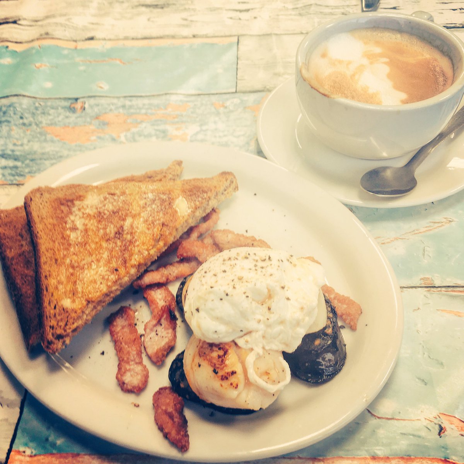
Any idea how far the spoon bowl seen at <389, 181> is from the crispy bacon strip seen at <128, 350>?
Estimated: 7.4 inches.
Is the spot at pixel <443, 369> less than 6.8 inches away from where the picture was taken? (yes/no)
No.
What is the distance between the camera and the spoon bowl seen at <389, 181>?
Maybe 13.2 inches.
